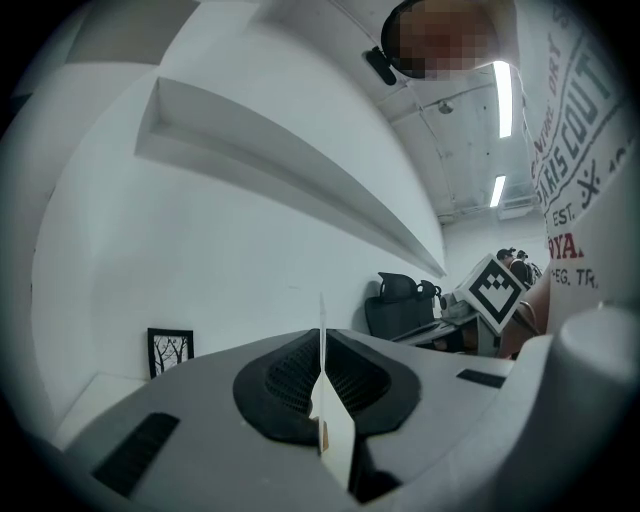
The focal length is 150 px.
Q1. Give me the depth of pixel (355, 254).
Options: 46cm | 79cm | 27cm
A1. 79cm

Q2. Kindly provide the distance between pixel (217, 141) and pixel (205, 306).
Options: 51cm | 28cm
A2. 51cm

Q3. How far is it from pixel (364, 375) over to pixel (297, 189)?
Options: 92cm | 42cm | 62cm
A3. 62cm

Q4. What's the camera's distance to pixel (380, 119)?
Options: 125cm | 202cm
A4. 125cm

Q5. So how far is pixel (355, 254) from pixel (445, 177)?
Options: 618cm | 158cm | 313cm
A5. 313cm

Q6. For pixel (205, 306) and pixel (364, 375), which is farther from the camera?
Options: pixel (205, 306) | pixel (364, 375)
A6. pixel (205, 306)

